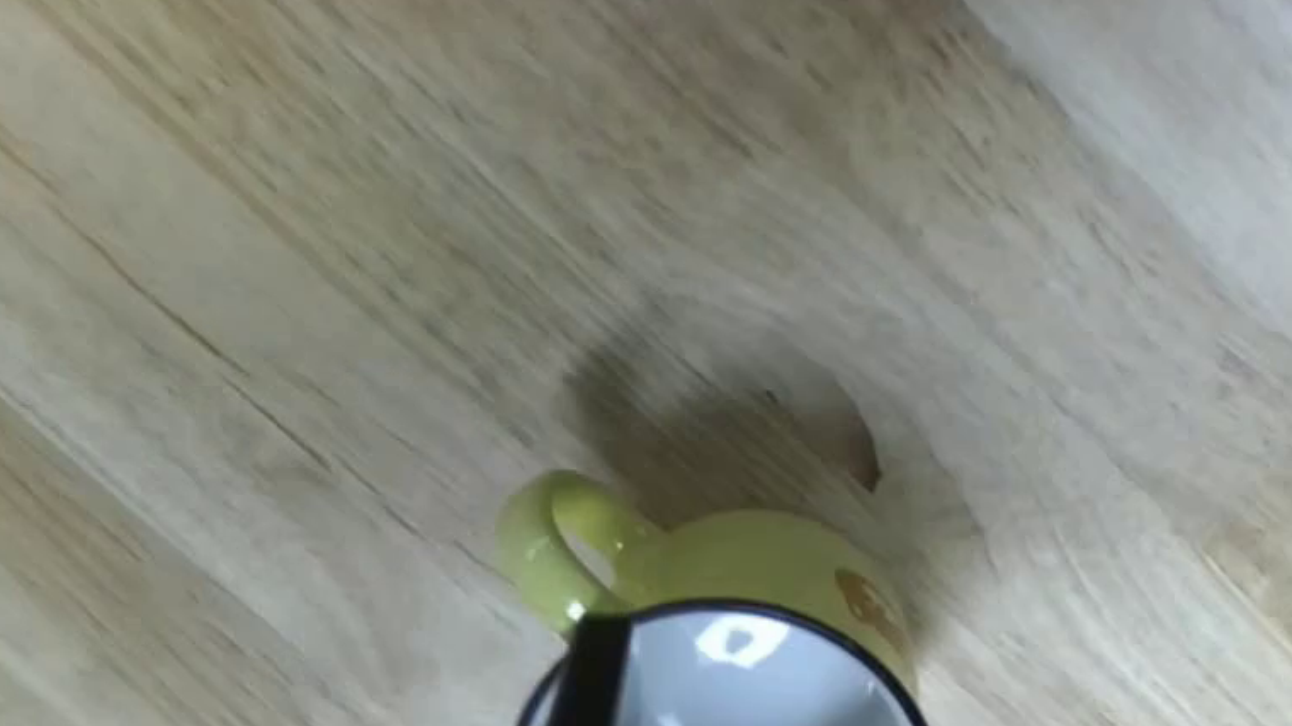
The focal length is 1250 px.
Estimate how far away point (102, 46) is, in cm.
31.9
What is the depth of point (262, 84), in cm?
31.8
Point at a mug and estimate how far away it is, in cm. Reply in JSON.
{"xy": [765, 556], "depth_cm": 28.8}
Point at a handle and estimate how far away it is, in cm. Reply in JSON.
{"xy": [561, 505], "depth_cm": 29.2}
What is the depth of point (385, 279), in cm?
33.0
